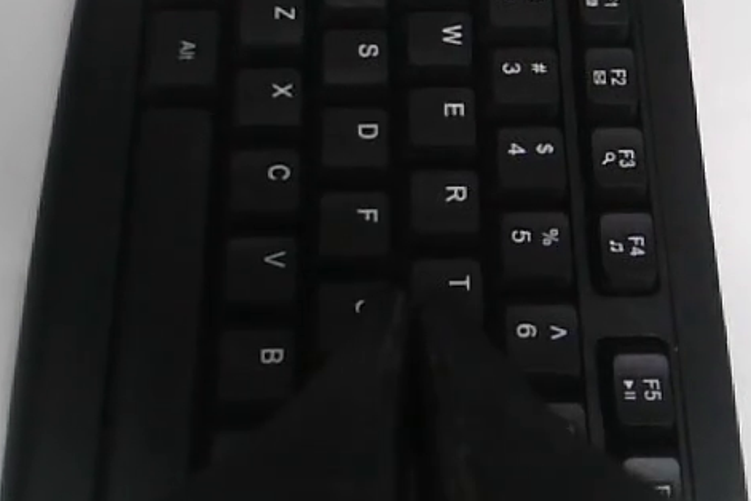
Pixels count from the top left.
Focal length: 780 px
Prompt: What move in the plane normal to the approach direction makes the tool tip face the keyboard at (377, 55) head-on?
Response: That's 0.3 in left and 1.4 in up.

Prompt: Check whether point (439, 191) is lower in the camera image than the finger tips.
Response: No.

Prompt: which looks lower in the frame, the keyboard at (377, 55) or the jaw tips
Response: In the frame, the jaw tips appear lower than the keyboard at (377, 55).

